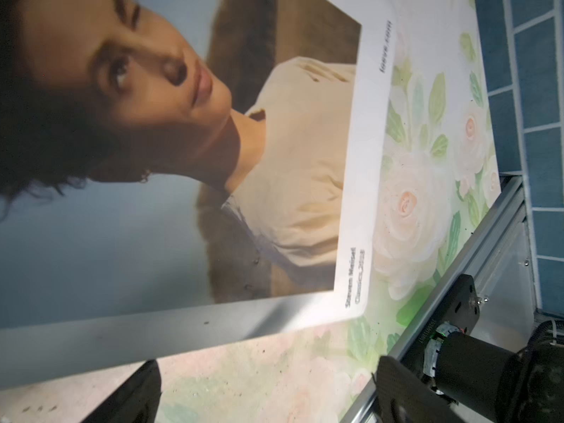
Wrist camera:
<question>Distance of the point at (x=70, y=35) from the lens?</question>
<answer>Estimated at 3.9 in.</answer>
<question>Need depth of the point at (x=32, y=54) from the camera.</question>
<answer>The camera is 3.7 in from the point at (x=32, y=54).</answer>
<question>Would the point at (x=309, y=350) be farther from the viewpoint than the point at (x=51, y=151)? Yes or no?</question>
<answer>yes</answer>
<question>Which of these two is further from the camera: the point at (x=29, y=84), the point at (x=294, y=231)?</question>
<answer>The more distant is the point at (x=294, y=231).</answer>
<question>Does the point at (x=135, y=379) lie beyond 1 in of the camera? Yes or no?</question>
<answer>yes</answer>
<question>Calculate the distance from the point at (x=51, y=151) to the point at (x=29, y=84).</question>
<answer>~1.0 in</answer>
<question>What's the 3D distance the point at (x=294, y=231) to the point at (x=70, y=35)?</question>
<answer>Roughly 5.6 in in a straight line.</answer>
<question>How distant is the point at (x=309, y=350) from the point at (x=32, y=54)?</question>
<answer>The distance is about 8.6 in.</answer>
